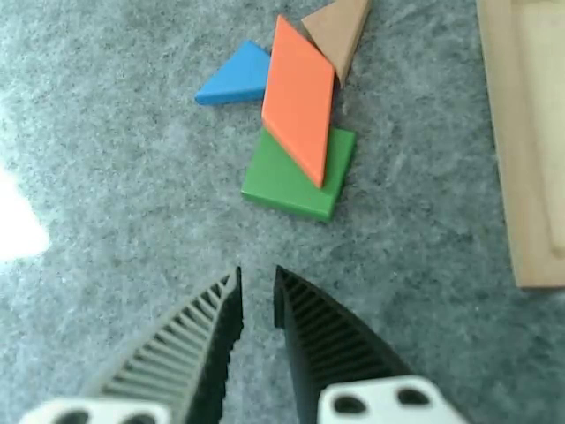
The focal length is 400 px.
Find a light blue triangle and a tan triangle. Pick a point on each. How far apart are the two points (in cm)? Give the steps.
Light blue triangle: at (234, 78), depth ≈ 15.2 cm
Tan triangle: at (340, 26), depth ≈ 15.1 cm
Gap in the image plane ≈ 4.4 cm
Depth gap = 15.2 - 15.1 = 0.1 cm
Distance = sqrt(gap in the image plane^2 + depth gap^2) = sqrt(4.4^2 + 0.1^2) = 4.4 cm
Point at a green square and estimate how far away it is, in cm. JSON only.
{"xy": [282, 190], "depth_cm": 13.9}
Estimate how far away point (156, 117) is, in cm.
15.2
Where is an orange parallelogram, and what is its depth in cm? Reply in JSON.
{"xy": [298, 97], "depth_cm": 14.5}
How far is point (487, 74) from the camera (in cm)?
14.3
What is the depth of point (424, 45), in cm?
14.6
